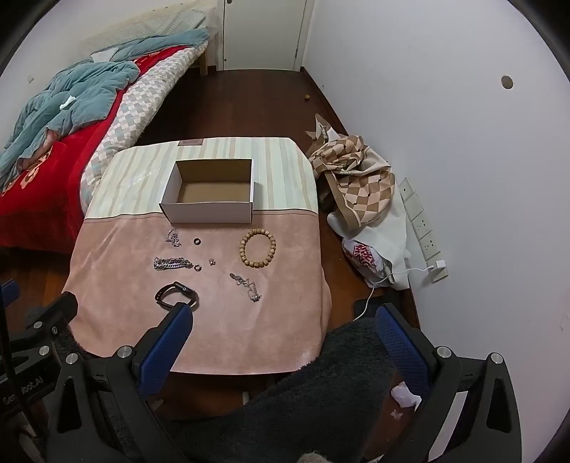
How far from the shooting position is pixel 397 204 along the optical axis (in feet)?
2.74

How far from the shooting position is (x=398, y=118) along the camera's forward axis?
768mm

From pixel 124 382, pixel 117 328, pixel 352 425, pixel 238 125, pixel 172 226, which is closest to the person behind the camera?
pixel 124 382

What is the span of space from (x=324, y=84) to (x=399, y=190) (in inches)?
50.16

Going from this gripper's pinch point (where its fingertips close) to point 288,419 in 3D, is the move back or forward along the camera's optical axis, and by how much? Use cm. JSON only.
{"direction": "forward", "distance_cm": 11.3}

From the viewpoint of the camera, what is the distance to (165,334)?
2.98 inches

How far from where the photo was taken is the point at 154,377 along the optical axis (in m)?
0.06

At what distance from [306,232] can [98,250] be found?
0.47m

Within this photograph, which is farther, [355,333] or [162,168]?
[162,168]

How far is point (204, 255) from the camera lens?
400 mm

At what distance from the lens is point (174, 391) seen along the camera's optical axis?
0.59 metres

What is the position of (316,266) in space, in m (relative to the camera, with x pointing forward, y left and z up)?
(0.423, -0.063, -0.047)

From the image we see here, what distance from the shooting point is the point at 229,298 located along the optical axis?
37.1 centimetres

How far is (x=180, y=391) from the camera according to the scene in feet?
1.96

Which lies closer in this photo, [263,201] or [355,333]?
[355,333]

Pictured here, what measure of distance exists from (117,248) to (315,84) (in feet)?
6.76

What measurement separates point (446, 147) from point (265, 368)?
832mm

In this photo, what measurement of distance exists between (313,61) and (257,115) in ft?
3.31

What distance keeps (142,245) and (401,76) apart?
1.12m

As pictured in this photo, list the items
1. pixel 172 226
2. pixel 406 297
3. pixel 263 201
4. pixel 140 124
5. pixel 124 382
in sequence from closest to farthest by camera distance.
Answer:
pixel 124 382 → pixel 172 226 → pixel 263 201 → pixel 140 124 → pixel 406 297

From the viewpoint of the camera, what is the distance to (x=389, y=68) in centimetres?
70.5

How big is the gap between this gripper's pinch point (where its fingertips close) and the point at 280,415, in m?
0.25

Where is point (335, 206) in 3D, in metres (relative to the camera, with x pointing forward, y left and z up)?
(0.948, -0.229, 0.156)

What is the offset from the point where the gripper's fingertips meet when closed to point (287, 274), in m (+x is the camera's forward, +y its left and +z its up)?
(0.277, -0.006, -0.024)

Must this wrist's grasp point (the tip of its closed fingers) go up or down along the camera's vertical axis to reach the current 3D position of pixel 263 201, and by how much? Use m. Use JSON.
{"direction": "up", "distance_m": 0.126}

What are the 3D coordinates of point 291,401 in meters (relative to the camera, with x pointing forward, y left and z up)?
(0.262, -0.012, -0.237)

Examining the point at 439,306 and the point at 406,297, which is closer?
the point at 439,306
